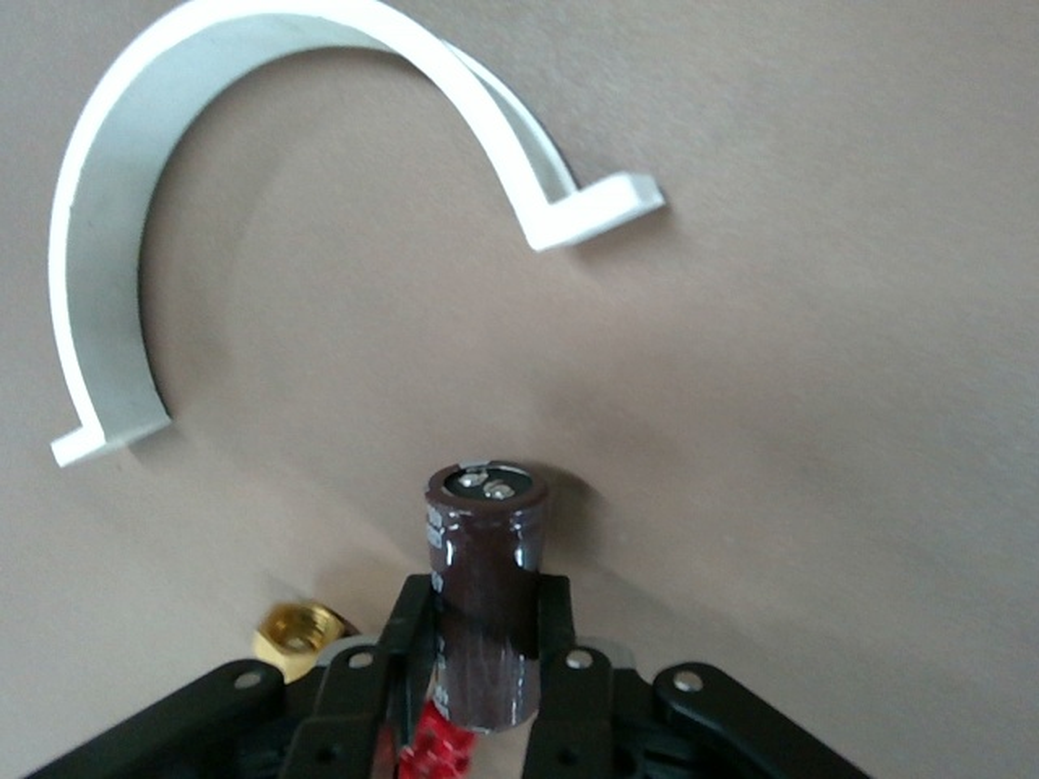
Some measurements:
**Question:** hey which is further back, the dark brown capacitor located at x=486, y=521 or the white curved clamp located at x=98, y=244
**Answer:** white curved clamp

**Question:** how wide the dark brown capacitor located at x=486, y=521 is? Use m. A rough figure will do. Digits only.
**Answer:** 0.02

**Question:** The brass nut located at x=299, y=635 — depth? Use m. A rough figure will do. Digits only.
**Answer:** 0.19

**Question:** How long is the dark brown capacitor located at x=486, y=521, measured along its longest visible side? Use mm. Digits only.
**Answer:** 66

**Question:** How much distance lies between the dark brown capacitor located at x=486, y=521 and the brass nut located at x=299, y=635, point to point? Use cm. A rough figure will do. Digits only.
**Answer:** 10

